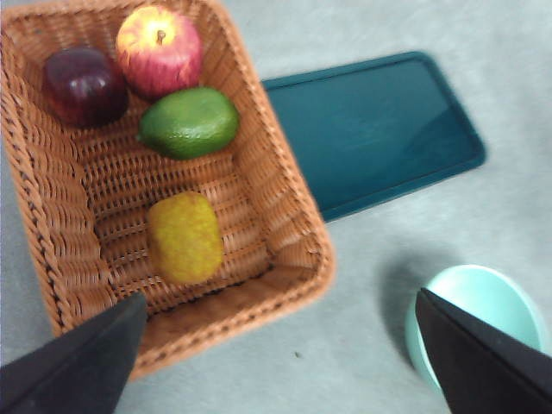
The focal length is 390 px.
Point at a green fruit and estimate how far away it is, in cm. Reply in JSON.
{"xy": [191, 122], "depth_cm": 31.6}
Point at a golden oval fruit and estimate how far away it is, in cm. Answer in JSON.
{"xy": [185, 237], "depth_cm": 28.6}
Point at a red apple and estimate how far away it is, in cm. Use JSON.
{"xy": [159, 40], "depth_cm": 31.4}
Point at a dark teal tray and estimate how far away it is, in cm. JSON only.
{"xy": [372, 130], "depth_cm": 43.5}
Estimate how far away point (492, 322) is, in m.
0.375
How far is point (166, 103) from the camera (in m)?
0.316
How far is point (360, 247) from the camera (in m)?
0.384
